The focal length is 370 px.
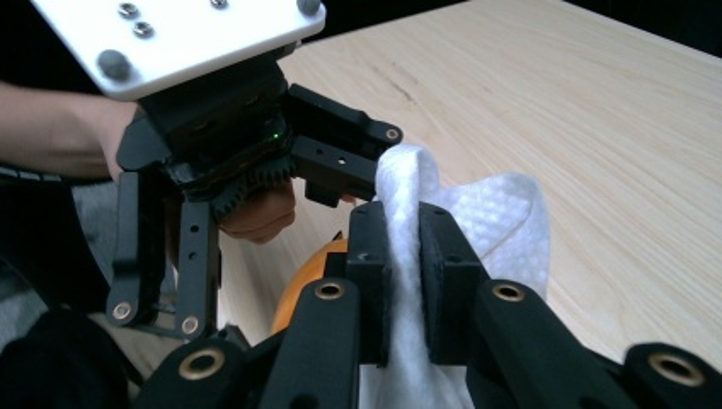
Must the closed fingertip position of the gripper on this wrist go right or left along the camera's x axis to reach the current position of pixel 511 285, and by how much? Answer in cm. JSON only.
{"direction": "right", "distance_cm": 1.9}

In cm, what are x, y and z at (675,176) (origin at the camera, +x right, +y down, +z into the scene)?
(25.3, -2.2, 29.5)

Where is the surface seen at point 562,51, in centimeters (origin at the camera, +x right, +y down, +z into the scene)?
(24.6, -18.6, 44.8)

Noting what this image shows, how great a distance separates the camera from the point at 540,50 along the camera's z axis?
1.493ft

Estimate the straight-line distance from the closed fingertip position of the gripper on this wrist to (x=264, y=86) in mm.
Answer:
60

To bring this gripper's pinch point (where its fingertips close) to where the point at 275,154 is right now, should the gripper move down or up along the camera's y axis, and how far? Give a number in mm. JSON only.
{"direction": "up", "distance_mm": 27}

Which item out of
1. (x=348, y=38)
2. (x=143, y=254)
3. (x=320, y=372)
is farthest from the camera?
(x=348, y=38)

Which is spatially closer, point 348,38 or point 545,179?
point 545,179

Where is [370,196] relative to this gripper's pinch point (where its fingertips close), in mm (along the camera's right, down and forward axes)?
(-5, -10, 49)

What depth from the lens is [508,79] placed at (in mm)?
413

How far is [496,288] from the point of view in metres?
0.067

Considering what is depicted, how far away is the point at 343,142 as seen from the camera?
165 mm

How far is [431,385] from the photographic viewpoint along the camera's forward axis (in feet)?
0.250

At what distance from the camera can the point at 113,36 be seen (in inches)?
3.70

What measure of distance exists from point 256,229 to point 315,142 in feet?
0.199

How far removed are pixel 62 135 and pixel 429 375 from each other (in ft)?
0.833

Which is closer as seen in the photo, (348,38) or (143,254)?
(143,254)

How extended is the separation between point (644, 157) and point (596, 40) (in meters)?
0.231

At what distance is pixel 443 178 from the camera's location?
313 millimetres

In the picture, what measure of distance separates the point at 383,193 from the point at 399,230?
0.022 m

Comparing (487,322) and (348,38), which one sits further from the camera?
(348,38)

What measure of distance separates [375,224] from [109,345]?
1.052 feet

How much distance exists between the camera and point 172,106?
109 mm

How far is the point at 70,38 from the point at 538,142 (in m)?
0.340

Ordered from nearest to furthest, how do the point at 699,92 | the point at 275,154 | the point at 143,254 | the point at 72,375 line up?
the point at 143,254 < the point at 275,154 < the point at 72,375 < the point at 699,92

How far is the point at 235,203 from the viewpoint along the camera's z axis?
14.9 centimetres

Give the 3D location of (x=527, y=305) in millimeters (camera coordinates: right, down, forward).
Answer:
(28, 17, 62)
